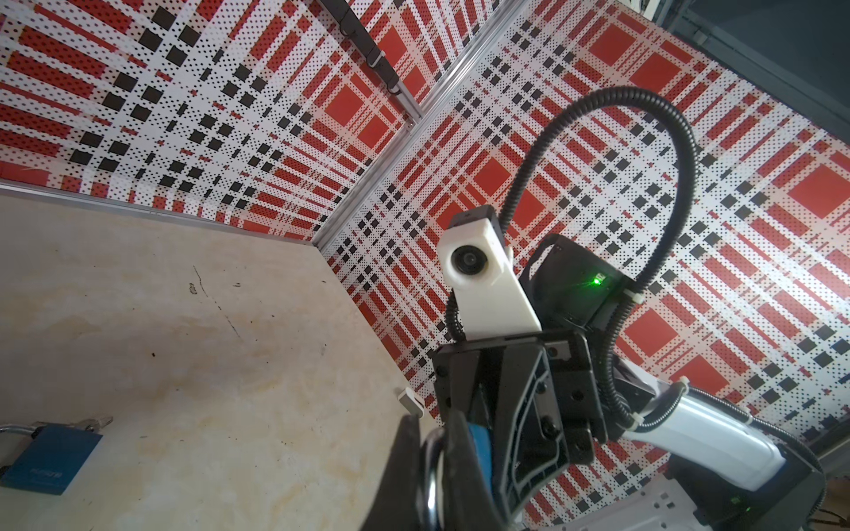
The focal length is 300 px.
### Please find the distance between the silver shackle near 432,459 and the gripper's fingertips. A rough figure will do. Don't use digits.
two centimetres

